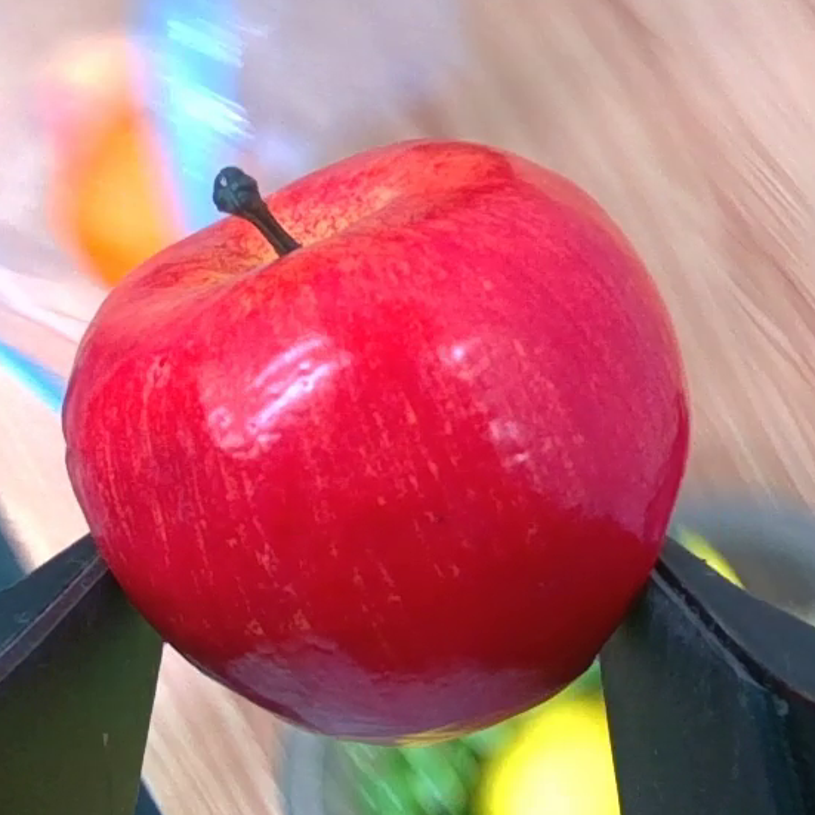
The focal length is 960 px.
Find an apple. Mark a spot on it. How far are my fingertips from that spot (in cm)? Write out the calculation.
Where the fingertips would meet: pixel (369, 535), depth: about 14.9 cm
Apple: pixel (386, 441), depth: about 9.3 cm
Ahead = object depth - fingertip depth = 9.3 - 14.9 = -5.6 cm
Right of the fingertips: about 0.2 cm
Down from the fingertips: about -1.6 cm
Total distance = sqrt(ahead^2 + right^2 + down^2) = sqrt((-5.6)^2 + 0.2^2 + (-1.6)^2) = 5.8 cm
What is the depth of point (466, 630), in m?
0.10
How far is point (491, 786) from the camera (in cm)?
38.5
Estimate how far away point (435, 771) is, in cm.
35.6
